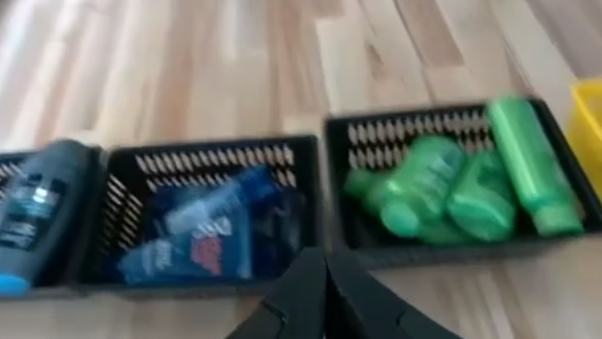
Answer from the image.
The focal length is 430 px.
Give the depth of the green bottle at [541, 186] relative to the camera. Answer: The green bottle at [541, 186] sits about 26 centimeters away.
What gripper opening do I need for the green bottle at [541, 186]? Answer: It's about 3 centimeters across.
